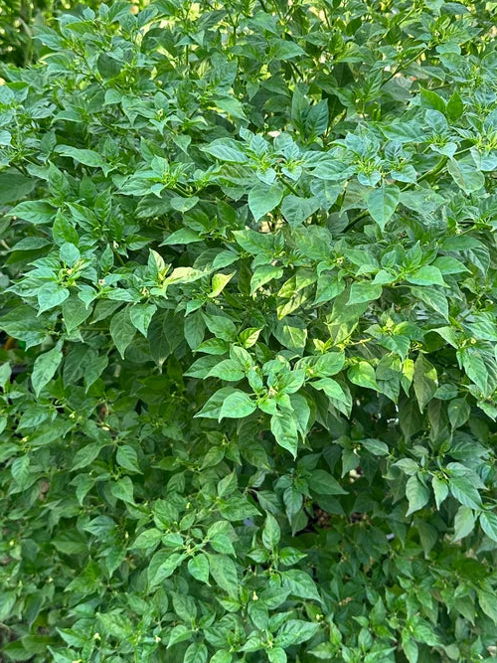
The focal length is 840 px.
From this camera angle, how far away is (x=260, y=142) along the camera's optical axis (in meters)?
1.13

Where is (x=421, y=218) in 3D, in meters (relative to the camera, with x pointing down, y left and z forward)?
(-0.16, -0.25, 1.19)

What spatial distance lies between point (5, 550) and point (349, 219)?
38.0 inches

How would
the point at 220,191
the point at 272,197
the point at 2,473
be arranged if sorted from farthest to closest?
the point at 2,473
the point at 220,191
the point at 272,197

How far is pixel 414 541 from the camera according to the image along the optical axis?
5.28 feet

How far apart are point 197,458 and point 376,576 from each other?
0.44 metres

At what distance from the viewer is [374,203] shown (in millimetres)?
1017

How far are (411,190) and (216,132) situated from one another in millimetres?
392

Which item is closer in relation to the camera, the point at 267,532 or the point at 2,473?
the point at 267,532

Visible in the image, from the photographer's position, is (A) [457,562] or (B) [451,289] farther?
(A) [457,562]

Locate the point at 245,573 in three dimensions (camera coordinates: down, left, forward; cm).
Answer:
(42, 1, 145)

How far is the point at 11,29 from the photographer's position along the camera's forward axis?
249cm

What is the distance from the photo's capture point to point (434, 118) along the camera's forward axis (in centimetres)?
110

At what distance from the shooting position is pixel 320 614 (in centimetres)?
153

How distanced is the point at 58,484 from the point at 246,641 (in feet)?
1.62

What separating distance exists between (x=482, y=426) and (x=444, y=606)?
0.51 m

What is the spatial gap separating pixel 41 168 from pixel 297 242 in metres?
0.44

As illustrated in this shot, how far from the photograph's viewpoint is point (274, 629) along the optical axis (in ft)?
4.49

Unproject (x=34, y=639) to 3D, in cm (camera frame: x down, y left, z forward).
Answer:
(62, 43, 171)

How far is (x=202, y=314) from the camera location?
121 cm

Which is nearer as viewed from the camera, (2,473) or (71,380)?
(71,380)

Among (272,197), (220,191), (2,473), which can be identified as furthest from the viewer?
(2,473)

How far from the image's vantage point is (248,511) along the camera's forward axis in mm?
1336
